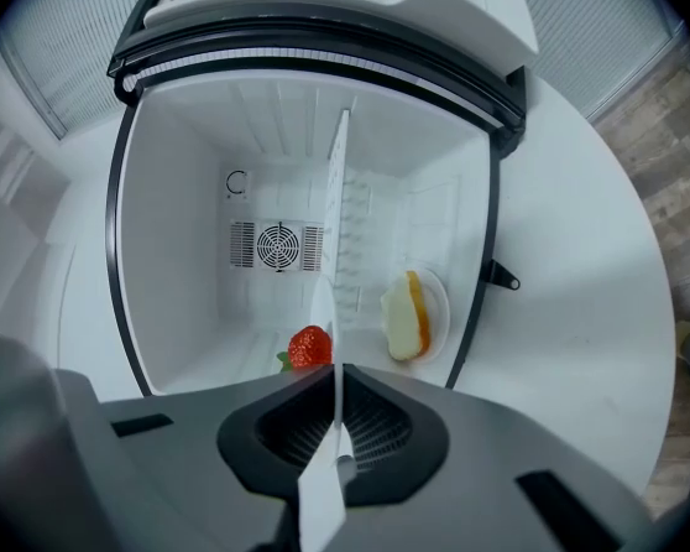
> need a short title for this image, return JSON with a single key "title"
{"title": "Strawberry and bread-like slice in an open white cooler"}
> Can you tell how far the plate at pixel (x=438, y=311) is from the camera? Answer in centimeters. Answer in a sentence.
The camera is 25.4 centimeters from the plate at pixel (x=438, y=311).
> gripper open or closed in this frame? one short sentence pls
The gripper looks closed or nearly closed, with its dark fingers close together.
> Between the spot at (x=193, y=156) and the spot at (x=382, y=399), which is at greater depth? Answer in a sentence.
The spot at (x=193, y=156) sits farther back.
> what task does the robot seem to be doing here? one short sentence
It seems to be putting food items into a small white fridge or cooler, or taking them out.
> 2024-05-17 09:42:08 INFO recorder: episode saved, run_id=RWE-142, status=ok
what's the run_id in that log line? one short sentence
The run_id is RWE-142.
